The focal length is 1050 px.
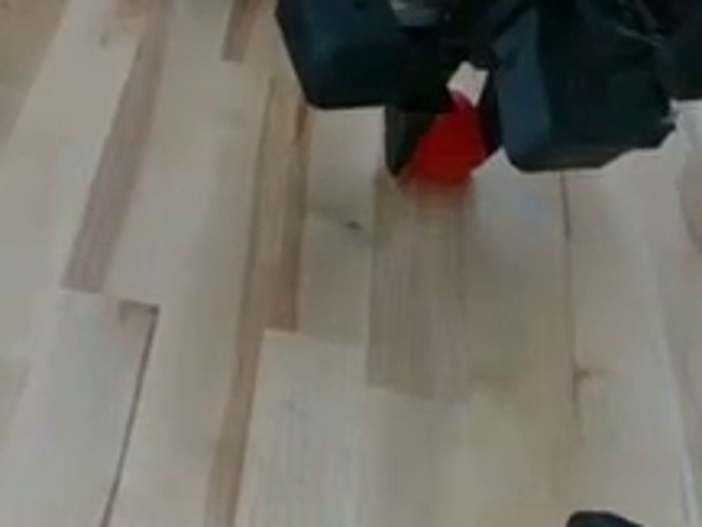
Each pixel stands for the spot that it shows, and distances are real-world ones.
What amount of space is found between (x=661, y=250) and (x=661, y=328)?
5.4cm

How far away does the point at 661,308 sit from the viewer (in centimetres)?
50.6

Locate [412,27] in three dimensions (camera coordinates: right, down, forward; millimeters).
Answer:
(23, -96, 452)

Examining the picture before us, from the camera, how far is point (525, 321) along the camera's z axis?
0.48 metres

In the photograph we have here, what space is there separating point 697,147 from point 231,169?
260 mm

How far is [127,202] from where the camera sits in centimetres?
47.2

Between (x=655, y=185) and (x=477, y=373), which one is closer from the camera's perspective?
(x=477, y=373)

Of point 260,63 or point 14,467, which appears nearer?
point 14,467

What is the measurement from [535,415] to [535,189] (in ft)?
0.48

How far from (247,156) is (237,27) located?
4.31 inches

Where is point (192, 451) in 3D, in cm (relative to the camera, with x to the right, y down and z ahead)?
(-6.0, 7.0, 38.5)

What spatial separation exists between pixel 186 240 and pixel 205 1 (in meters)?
0.20

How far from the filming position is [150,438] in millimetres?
384

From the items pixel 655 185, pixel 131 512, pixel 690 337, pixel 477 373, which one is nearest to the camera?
pixel 131 512

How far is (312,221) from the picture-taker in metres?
0.49

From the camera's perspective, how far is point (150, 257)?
1.479ft

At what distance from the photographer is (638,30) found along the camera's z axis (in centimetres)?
39.3

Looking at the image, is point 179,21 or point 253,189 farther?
point 179,21

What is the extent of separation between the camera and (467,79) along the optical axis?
22.57 inches

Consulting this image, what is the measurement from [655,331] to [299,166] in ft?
0.59

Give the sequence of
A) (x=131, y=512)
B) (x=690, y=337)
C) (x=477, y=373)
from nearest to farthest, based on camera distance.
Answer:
(x=131, y=512), (x=477, y=373), (x=690, y=337)

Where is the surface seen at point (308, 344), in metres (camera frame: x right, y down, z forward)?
(-0.019, 0.034, 0.437)

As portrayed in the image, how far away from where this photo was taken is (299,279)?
463 mm
